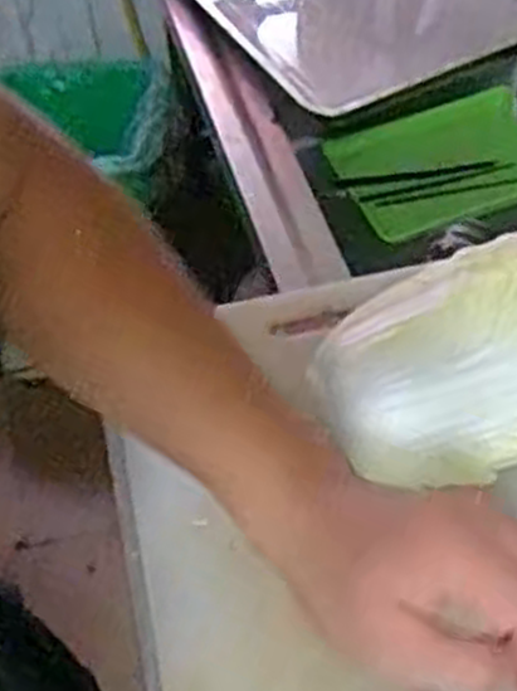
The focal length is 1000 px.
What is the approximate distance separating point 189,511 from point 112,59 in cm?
156.6

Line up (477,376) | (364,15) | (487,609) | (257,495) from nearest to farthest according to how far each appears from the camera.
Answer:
1. (487,609)
2. (257,495)
3. (477,376)
4. (364,15)

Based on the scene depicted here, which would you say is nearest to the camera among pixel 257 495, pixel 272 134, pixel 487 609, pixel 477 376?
pixel 487 609

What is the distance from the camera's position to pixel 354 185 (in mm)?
1326

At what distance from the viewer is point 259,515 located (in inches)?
17.34

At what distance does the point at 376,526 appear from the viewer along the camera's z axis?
417 mm

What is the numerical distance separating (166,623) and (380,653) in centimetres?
26.4

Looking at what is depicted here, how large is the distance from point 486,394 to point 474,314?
0.169 ft

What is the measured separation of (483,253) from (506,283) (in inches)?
1.32

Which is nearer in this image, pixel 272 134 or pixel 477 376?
pixel 477 376

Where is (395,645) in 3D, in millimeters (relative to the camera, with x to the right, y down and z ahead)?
(53, 115, 404)

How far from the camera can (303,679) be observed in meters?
0.618

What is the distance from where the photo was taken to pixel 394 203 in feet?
4.388

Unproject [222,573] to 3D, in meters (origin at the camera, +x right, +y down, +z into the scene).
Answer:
(-0.024, 0.143, 0.656)

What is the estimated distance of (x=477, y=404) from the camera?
0.623m

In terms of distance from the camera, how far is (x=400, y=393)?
0.626m

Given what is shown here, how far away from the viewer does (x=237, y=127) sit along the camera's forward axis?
1.199 meters

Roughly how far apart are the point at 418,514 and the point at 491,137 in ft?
3.495

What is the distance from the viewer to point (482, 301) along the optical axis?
2.099ft

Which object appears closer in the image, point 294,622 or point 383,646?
point 383,646

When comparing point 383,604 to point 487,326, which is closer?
point 383,604

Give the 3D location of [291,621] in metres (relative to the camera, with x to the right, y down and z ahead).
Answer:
(0.020, 0.168, 0.639)

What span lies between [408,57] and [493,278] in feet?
3.288
